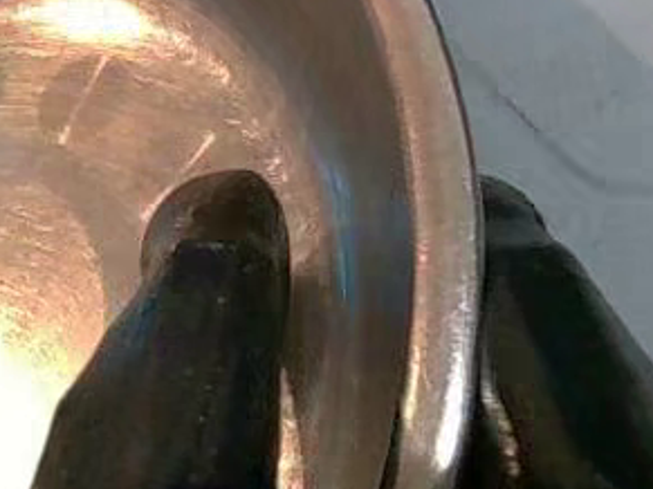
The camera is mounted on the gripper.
Question: So how far away from us is the surface at (313, 225) in this picture?
Answer: 0.113 metres

Question: Work out which of the surface at (600, 153) and the surface at (409, 360) is closer to the camera.
Answer: The surface at (409, 360)

Question: If you measured from the camera, would the surface at (436, 28) or the surface at (113, 135) be closer?
Answer: The surface at (436, 28)

Question: quick q: the surface at (178, 155) under 0.083 metres from the cam?
Answer: No

Question: Find the distance between the surface at (191, 23) and the camera.
Answer: 0.129 metres

Question: How far are the surface at (600, 153) and the surface at (436, 28) from each other?
Answer: 0.038 metres

Question: Straight-line distance, the surface at (409, 360) to the surface at (113, 135)?
Answer: 0.078 metres

